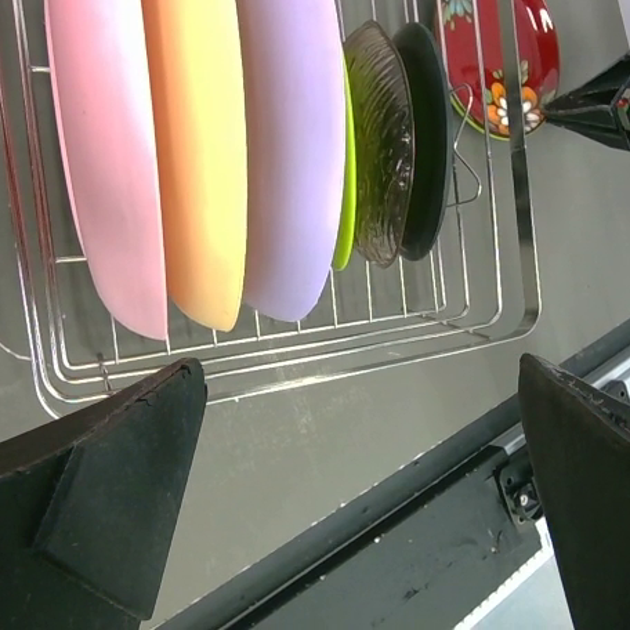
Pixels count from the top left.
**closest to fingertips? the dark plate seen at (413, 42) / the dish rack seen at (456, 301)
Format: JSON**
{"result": "dark plate"}

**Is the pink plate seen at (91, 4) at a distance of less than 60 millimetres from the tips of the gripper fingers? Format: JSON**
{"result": false}

